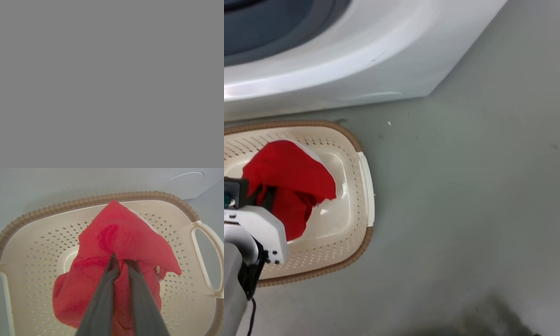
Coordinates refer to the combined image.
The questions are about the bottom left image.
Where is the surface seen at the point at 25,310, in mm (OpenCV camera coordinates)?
(-125, 85, 177)

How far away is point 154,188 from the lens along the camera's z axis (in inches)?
8.33

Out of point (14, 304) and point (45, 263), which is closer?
point (14, 304)

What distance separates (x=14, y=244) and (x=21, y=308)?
0.09 metres

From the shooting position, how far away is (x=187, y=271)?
0.21 meters

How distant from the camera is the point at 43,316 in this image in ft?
0.65

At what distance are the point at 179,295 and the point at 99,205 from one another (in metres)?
0.24

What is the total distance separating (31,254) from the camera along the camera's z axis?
200 millimetres

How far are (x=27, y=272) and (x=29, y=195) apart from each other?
12.0cm

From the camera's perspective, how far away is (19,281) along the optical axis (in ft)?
0.59

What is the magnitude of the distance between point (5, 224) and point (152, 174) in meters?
0.31

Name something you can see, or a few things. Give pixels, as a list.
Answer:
- basket [46, 210]
- red garment [121, 237]

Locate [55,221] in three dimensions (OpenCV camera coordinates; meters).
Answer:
(-0.092, -0.050, 0.195)

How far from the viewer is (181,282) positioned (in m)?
0.23

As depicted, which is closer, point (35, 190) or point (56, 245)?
point (35, 190)

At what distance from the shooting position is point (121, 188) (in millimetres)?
197

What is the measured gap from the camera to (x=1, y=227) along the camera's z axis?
0.886 ft
